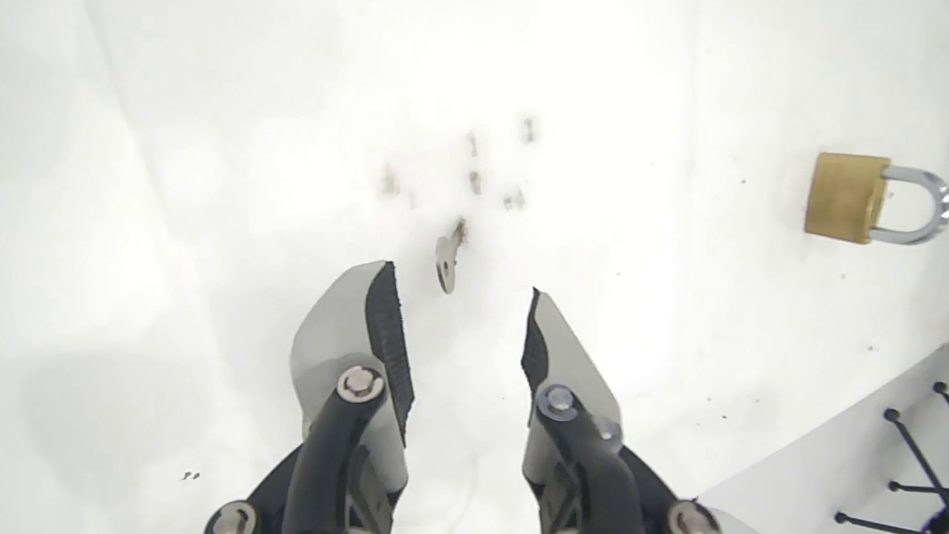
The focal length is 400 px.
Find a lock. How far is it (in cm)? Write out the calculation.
Position in the image: (847, 198)
Endpoints: (875, 241), (887, 158)
Apparent size = sqrt((887 - 875)**2 + (241 - 158)**2) = 84 px
Real size ~ 4.1 cm
Depth = focal length * real size / apparent size = 400 * 4.1 / 84 = 19.5 cm
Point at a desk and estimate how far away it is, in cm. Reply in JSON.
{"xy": [218, 66], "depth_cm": 11.5}
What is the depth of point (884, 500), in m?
2.235
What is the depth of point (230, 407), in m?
0.152
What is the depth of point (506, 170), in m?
0.155
